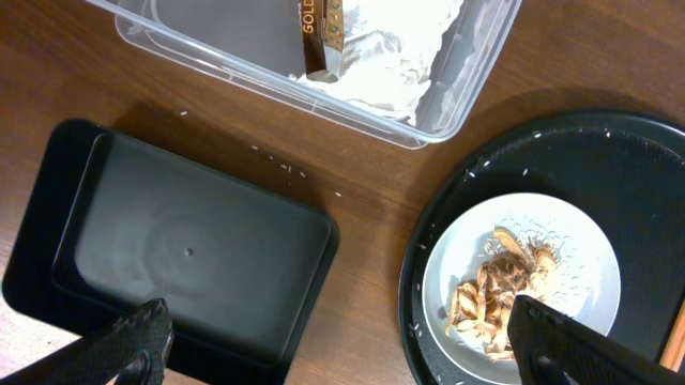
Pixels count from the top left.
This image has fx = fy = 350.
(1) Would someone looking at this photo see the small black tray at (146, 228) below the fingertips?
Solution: no
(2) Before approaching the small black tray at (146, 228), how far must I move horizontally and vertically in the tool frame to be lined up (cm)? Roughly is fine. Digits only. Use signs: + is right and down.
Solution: [-20, 11]
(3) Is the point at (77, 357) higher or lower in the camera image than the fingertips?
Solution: lower
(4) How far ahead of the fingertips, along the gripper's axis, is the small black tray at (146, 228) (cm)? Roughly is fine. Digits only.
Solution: 22
